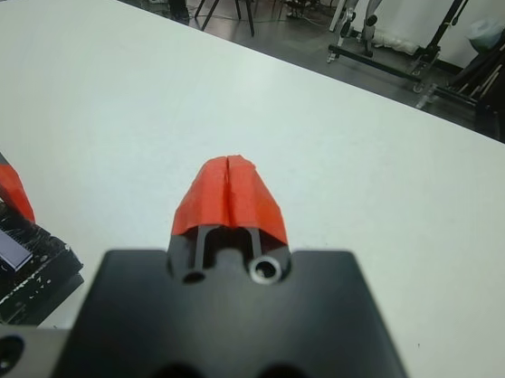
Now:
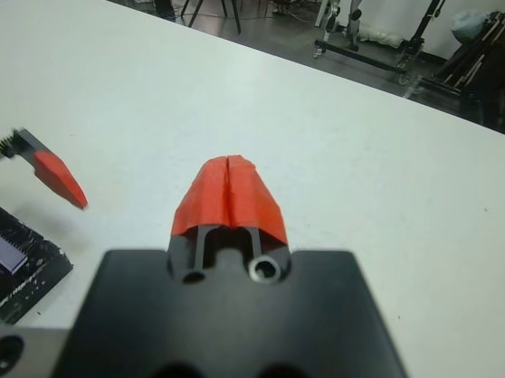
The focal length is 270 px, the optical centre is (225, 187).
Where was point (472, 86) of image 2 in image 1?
[489, 96]
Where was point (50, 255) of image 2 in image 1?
[55, 251]
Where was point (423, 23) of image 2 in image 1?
[439, 31]
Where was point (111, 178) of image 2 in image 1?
[117, 179]
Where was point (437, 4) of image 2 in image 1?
[455, 11]
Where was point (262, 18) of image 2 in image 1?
[276, 21]
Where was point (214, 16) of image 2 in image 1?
[227, 18]
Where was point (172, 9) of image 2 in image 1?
[186, 10]
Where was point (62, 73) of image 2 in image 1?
[76, 74]
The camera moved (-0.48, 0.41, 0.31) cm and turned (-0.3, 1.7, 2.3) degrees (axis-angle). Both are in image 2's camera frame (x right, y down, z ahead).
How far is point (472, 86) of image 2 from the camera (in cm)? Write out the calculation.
Same point in image 1: (489, 96)
Lens distortion: too large to triangulate
Depth by eye ≈ 163.0 cm
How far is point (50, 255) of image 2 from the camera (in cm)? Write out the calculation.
Same point in image 1: (55, 251)
Lens distortion: small
Without the rotation = (55, 251) rotated by (0.3, -1.7, -2.3) degrees = (47, 258)
Parallax in x = 47 - 50 = -3 px, too small to triangulate
Depth by eye ≈ 18.3 cm
